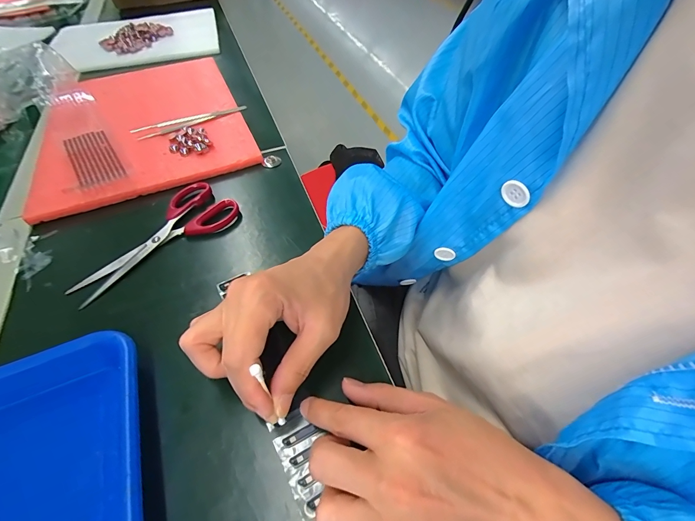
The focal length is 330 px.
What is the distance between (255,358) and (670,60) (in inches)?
9.93

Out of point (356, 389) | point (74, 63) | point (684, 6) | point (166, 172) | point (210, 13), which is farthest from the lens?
point (210, 13)

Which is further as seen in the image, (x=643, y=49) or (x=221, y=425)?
(x=221, y=425)

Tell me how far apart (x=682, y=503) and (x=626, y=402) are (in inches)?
2.95

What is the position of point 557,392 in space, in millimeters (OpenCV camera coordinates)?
(136, 86, 216)

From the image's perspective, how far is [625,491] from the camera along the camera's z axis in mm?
196

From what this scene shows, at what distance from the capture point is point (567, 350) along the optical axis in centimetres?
20.0

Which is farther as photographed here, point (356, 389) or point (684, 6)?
point (356, 389)

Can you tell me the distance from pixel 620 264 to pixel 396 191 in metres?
0.172

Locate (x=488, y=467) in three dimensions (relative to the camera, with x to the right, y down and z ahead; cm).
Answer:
(7.5, 11.0, 17.7)

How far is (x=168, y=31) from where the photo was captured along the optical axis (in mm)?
718

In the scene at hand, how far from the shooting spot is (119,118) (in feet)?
1.572

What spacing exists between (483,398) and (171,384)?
9.93 inches

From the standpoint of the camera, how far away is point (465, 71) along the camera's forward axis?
265 millimetres

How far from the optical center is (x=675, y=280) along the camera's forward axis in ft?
0.487

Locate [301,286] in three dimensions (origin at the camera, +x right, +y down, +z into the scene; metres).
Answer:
(-0.031, 0.018, 0.226)

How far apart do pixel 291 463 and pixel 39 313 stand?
26.6cm

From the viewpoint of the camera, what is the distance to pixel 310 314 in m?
0.225

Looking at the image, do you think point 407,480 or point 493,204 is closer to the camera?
point 407,480

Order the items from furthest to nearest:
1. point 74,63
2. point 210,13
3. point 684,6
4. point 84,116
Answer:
point 210,13
point 74,63
point 84,116
point 684,6

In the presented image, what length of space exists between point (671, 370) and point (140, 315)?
1.184 feet

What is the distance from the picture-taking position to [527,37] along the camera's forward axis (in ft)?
0.702

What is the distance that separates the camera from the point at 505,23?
209 millimetres
